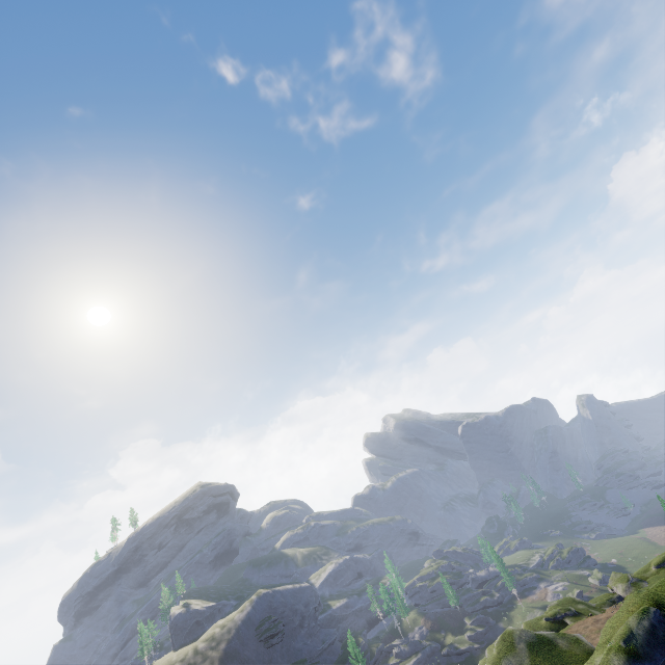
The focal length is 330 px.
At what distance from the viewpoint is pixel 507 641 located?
96.3 feet

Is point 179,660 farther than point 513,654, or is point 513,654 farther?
point 179,660

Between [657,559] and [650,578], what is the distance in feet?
13.4

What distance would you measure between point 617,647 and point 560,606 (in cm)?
3017

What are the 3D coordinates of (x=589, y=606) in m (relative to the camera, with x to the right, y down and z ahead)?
(35.05, 37.31, 45.31)

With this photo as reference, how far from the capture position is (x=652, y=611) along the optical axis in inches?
935

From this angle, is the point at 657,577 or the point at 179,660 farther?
the point at 179,660

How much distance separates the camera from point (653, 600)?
2464 cm

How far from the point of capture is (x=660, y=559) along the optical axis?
4978 centimetres

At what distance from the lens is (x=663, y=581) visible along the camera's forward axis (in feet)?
82.8

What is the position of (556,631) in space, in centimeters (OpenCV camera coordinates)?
(2860, 3816, 4247)

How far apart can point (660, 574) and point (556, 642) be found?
116 ft

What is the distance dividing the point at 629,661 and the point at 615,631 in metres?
2.44

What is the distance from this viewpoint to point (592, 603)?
46656 millimetres

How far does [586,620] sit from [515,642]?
22115 mm

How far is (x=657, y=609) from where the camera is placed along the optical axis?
23859 mm

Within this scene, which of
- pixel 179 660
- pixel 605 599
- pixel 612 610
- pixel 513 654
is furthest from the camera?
pixel 179 660

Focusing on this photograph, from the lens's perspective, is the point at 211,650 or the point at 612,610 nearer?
the point at 612,610

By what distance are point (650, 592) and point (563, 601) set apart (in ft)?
98.3

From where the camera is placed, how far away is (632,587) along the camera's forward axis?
1852 inches

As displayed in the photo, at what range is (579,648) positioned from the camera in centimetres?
2722

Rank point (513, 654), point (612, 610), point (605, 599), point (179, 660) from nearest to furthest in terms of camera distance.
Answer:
point (513, 654)
point (612, 610)
point (605, 599)
point (179, 660)

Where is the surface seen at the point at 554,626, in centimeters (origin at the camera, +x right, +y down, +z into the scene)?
(2879, 3810, 4316)
